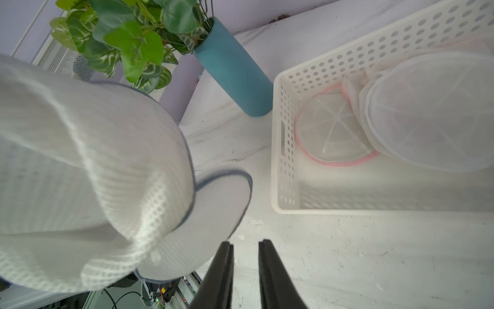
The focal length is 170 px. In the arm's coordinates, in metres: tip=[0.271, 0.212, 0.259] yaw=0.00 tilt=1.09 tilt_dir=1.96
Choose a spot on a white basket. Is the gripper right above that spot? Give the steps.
White basket: pixel (386, 183)
Spot straight below the gripper: (337, 253)
Offset right in the picture ≈ 0.089 m
Offset up in the picture ≈ 0.086 m
Picture right, in the arm's axes = (cos(yaw), sin(yaw)) = (cos(0.00), sin(0.00)) = (1.000, 0.000)
Picture up, in the arm's axes = (-sin(yaw), cos(yaw)) = (0.000, 1.000)
Move = offset right × picture right + offset up × picture up = 0.089 × (1.000, 0.000) + 0.086 × (0.000, 1.000) = (0.089, 0.086) m
New position = tip + move = (0.271, 0.212) + (0.089, 0.086) = (0.360, 0.298) m
Length of the move = √(0.089² + 0.086²) = 0.124 m
Lined up (within 0.02 m)? 0.124 ≥ 0.02, so no
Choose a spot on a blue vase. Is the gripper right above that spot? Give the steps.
Blue vase: pixel (222, 55)
Spot straight below the gripper: (337, 253)
Offset right in the picture ≈ -0.089 m
Offset up in the picture ≈ 0.295 m
Picture right, in the arm's axes = (cos(yaw), sin(yaw)) = (cos(0.00), sin(0.00)) = (1.000, 0.000)
Picture up, in the arm's axes = (-sin(yaw), cos(yaw)) = (0.000, 1.000)
Move = offset right × picture right + offset up × picture up = -0.089 × (1.000, 0.000) + 0.295 × (0.000, 1.000) = (-0.089, 0.295) m
New position = tip + move = (0.271, 0.212) + (-0.089, 0.295) = (0.182, 0.507) m
Length of the move = √((-0.089)² + 0.295²) = 0.308 m
Lined up (within 0.02 m)? 0.308 ≥ 0.02, so no
